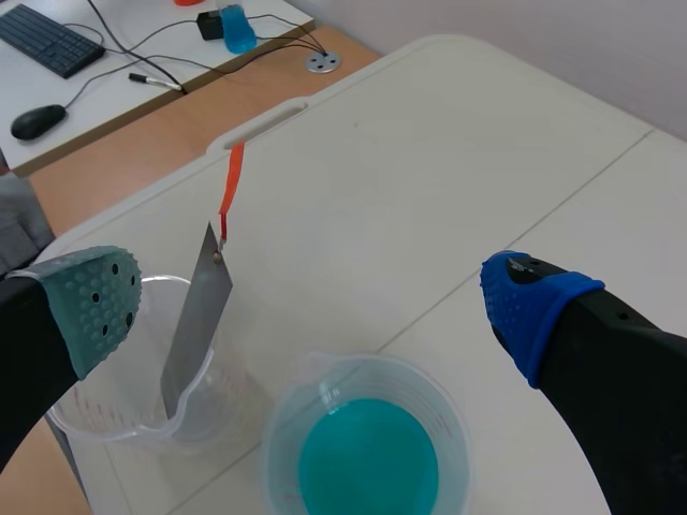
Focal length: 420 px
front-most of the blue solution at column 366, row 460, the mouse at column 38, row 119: the blue solution
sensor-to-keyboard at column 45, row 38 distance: 97.1 cm
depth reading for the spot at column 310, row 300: 32.8 cm
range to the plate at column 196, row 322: 22.4 cm
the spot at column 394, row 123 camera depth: 42.8 cm
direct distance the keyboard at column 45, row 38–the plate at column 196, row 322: 112.0 cm
